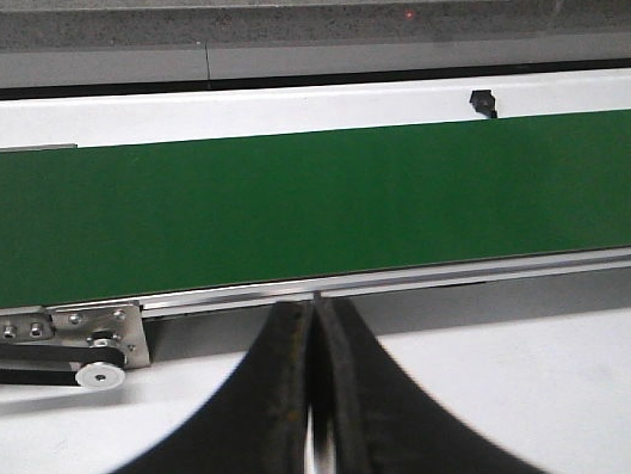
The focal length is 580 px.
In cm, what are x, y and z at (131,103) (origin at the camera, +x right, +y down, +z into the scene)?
(-19.2, -13.9, 60.3)

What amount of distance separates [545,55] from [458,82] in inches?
4.11

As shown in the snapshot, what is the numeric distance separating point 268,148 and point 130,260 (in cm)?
14.2

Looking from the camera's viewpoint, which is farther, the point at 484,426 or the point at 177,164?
the point at 177,164

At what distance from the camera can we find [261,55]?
608mm

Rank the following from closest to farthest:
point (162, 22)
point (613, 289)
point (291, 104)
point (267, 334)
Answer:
point (267, 334), point (613, 289), point (162, 22), point (291, 104)

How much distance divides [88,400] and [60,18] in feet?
1.194

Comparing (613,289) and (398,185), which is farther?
(613,289)

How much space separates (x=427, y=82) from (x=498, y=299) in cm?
30.4

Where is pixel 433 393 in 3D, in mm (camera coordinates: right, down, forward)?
(77, 102, 391)

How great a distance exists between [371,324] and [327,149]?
13.7cm

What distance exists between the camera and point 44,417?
370mm

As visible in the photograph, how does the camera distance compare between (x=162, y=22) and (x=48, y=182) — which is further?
(x=162, y=22)

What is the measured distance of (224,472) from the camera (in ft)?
0.208

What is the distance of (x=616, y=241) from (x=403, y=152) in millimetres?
160

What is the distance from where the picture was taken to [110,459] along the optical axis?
356 millimetres

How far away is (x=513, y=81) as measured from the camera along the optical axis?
66.4cm

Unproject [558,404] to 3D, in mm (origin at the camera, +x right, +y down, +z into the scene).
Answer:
(158, 108, 392)

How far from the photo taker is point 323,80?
64.4 centimetres

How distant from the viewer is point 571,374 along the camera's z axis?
40.7 cm

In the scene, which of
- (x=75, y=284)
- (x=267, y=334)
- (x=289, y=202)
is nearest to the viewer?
(x=267, y=334)

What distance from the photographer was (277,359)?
94mm

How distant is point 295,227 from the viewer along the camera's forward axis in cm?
39.5
